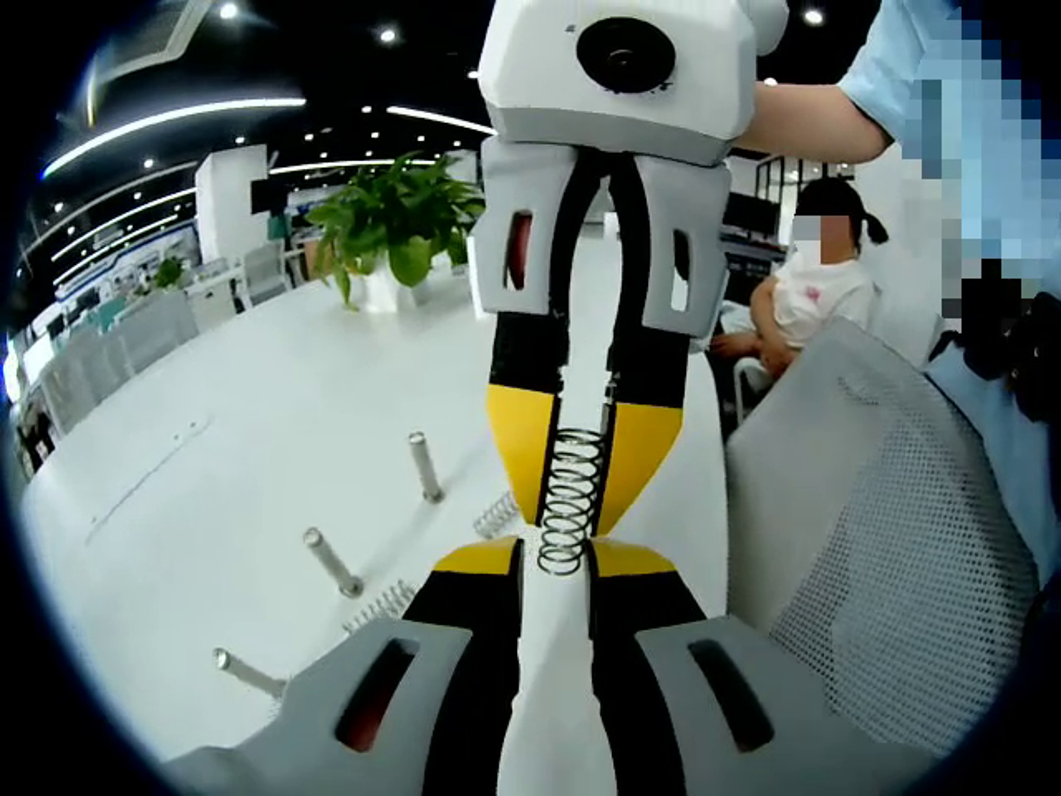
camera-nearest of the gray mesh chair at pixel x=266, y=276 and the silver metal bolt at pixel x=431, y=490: silver metal bolt
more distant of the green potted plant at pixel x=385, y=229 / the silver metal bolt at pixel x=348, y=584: green potted plant
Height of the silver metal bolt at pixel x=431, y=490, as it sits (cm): 5.6
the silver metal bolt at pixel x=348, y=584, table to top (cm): 5.7
